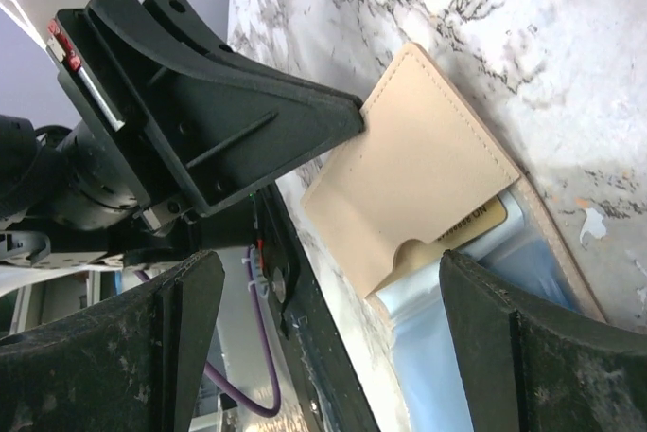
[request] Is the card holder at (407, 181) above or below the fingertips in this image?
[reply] above
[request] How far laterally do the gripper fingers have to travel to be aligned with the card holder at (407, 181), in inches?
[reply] right: 1.1 inches
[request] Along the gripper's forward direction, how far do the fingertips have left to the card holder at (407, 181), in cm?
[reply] 2.2 centimetres
